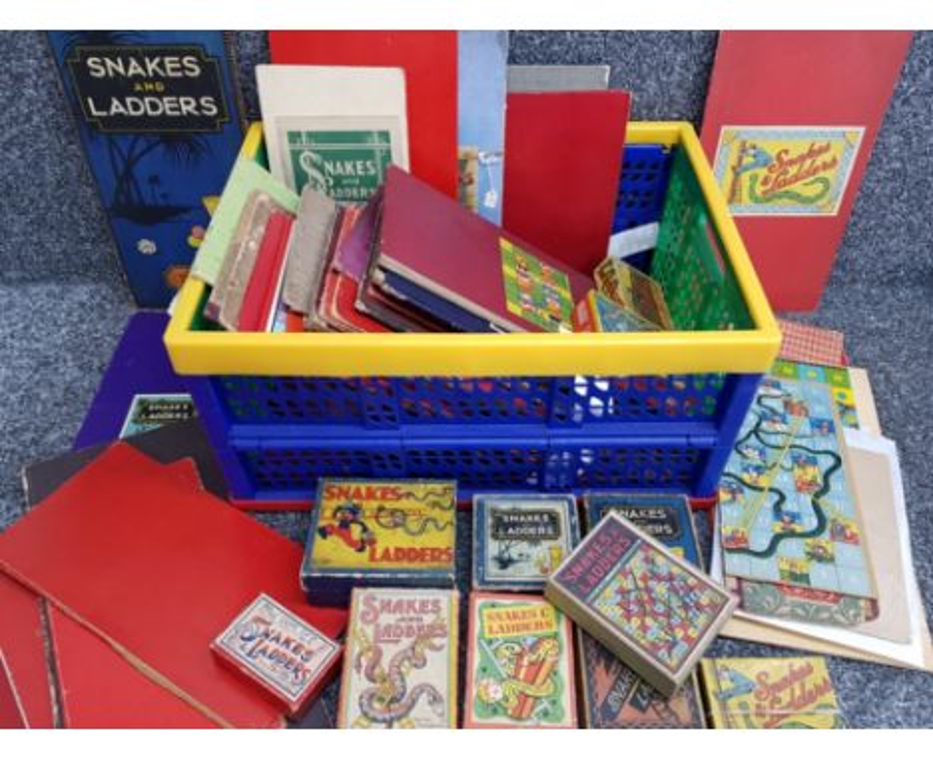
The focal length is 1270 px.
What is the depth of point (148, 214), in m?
1.197
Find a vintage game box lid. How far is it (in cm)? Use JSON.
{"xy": [640, 602], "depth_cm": 98.7}
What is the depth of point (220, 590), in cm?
103.3
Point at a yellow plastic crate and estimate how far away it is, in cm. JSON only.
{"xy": [495, 343], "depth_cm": 95.7}
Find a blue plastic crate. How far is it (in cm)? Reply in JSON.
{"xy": [475, 431], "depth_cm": 103.9}
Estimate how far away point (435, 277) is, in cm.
100.6
